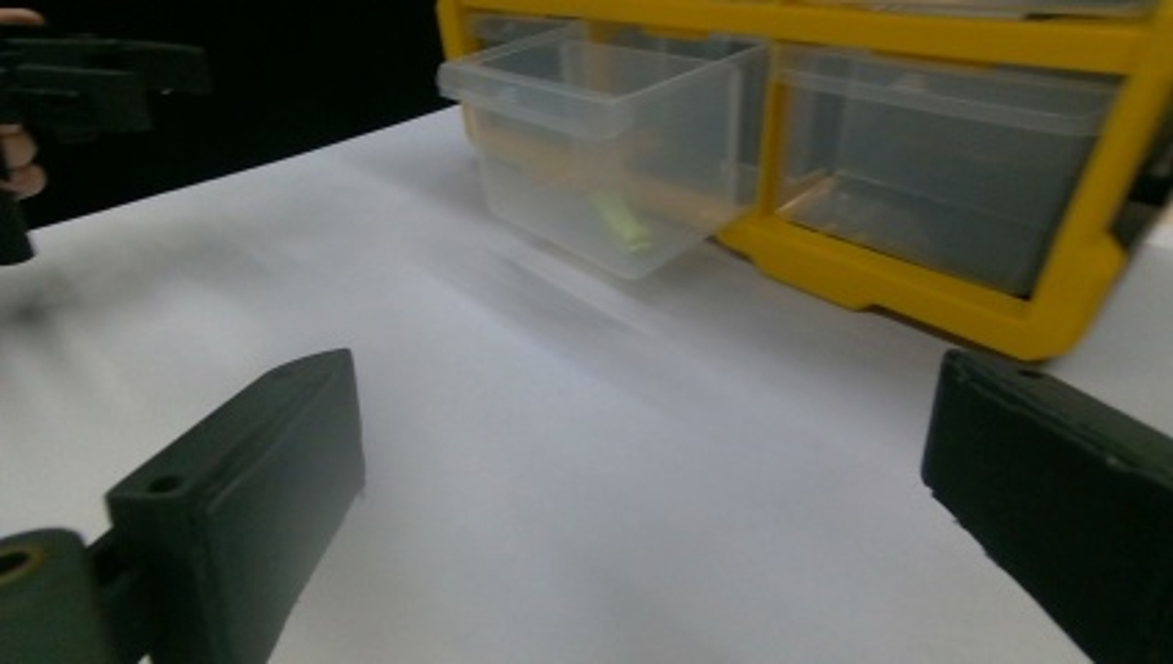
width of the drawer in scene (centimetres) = 13.9
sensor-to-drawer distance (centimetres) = 21.3
